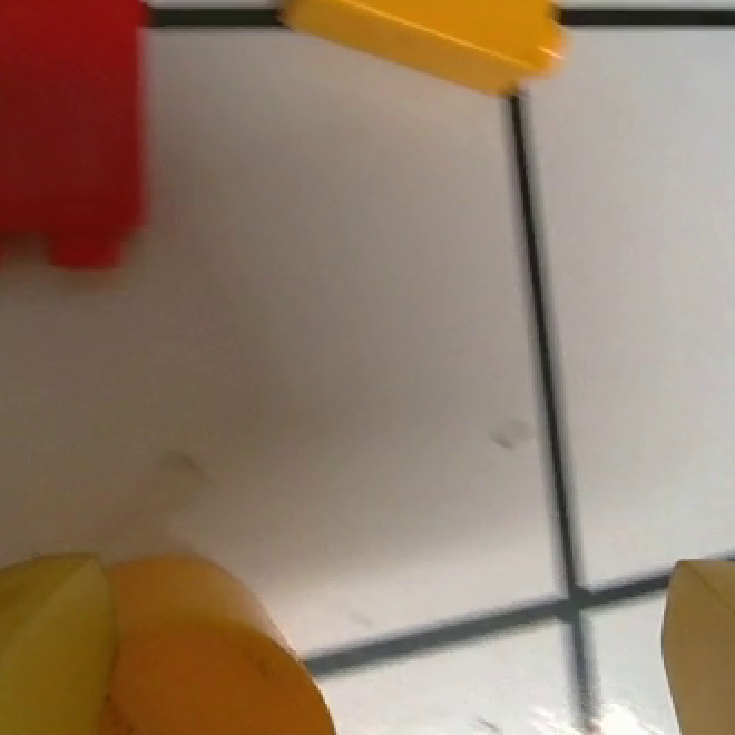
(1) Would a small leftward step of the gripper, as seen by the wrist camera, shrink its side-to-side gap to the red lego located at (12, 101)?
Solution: yes
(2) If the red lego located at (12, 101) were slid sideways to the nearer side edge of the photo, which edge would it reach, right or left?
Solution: left
